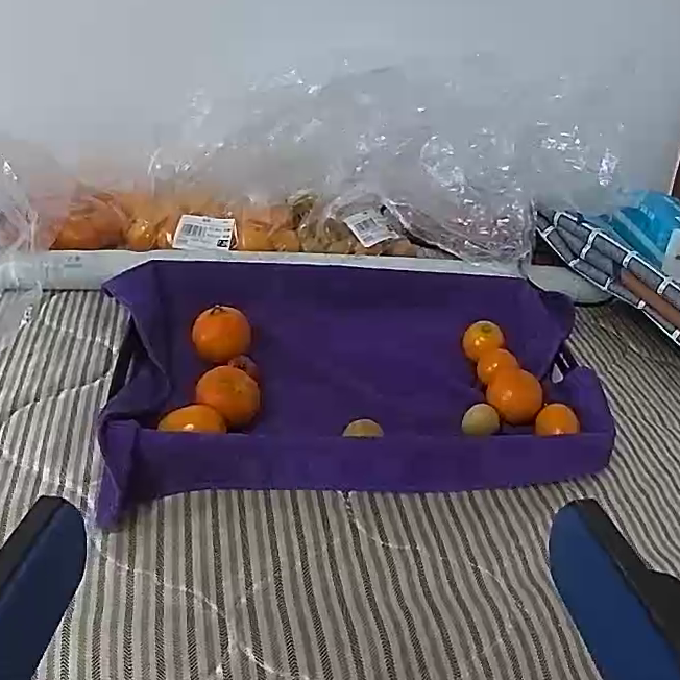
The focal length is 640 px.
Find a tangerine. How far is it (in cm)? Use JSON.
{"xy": [226, 389], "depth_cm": 40.1}
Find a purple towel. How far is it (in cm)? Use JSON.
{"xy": [348, 342], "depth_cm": 49.7}
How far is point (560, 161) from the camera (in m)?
0.517
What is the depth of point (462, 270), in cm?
55.5
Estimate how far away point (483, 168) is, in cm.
58.1
